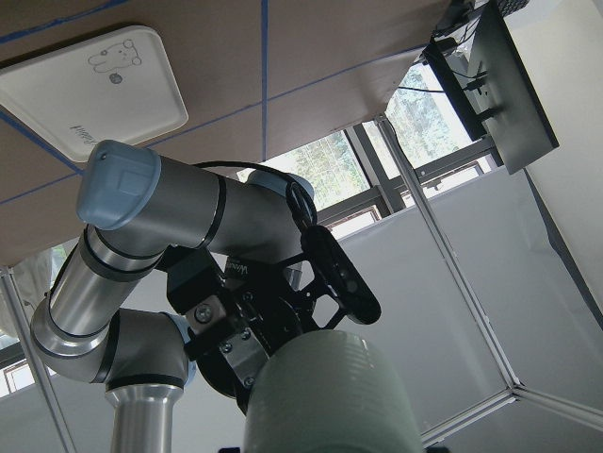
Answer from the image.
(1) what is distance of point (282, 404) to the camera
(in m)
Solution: 0.151m
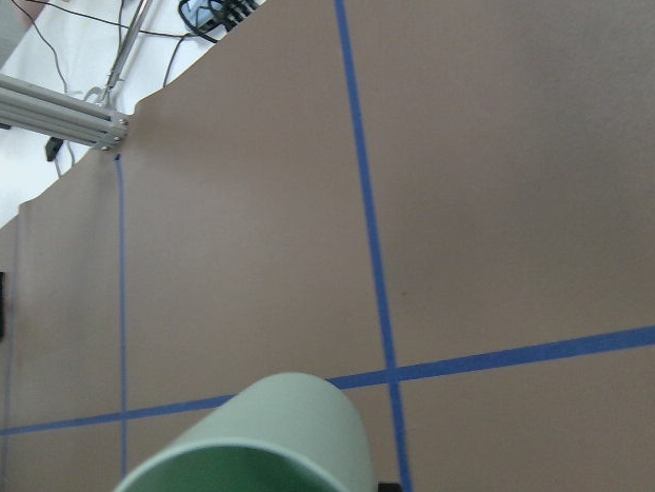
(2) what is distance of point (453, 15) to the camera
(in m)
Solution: 0.368m
